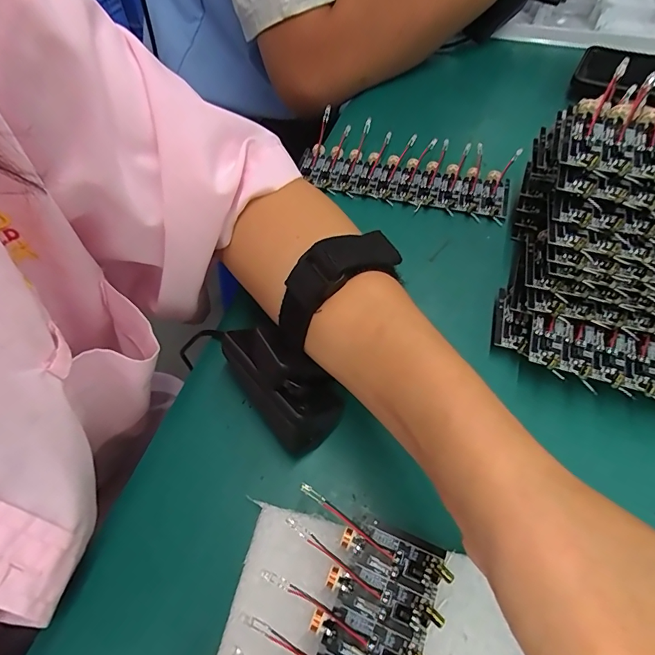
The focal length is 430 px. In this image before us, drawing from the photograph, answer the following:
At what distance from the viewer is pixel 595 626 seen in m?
0.089

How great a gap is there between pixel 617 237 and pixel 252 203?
0.622 ft

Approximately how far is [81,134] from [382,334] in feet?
0.468

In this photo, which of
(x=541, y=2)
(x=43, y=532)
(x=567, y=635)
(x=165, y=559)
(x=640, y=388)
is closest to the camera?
(x=567, y=635)

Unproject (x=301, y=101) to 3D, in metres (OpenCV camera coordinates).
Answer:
(-0.025, -0.220, 0.414)

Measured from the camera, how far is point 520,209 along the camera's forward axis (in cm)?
29.6

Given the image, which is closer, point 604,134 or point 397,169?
point 604,134

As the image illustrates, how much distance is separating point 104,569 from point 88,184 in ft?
0.542

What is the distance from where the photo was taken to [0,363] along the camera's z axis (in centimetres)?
15.4

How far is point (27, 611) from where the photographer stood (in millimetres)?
156

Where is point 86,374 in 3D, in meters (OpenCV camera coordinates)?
(-0.113, 0.022, 0.199)

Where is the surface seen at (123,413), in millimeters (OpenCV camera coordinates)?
(-108, 45, 225)

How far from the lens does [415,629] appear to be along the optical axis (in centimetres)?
16.5

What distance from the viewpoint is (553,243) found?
0.220 meters

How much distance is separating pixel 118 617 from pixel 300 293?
155 millimetres

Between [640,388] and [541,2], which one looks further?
[541,2]

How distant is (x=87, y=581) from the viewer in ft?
0.598

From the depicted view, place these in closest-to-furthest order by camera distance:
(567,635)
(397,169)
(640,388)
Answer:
(567,635), (640,388), (397,169)

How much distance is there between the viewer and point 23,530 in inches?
6.28

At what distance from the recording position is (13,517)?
0.157 metres

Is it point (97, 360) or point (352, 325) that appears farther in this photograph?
point (97, 360)

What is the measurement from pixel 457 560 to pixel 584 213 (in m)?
0.184

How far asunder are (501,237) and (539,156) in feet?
0.187
